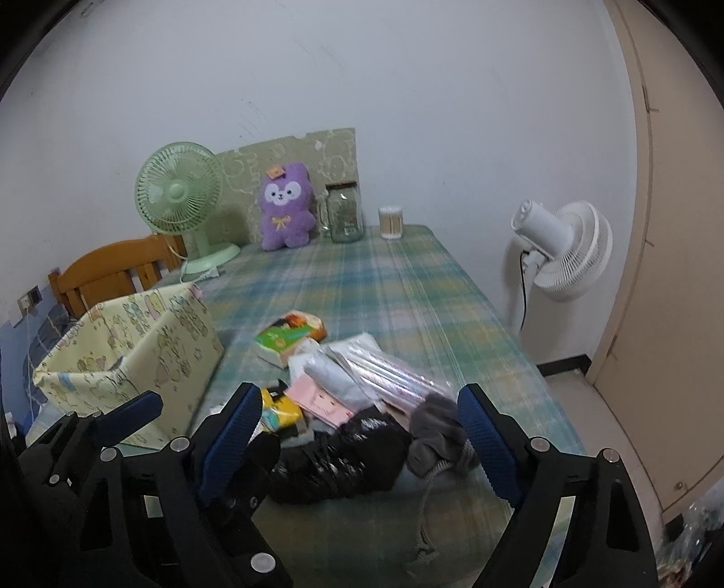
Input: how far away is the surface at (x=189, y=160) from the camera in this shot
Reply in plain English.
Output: 450 mm from the camera.
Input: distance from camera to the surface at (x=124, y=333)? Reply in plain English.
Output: 276 mm, roughly.
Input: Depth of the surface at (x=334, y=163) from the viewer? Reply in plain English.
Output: It's about 640 mm away.
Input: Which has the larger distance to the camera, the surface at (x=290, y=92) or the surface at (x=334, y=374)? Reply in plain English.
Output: The surface at (x=290, y=92).
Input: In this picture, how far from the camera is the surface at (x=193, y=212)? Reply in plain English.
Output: 507 mm from the camera.
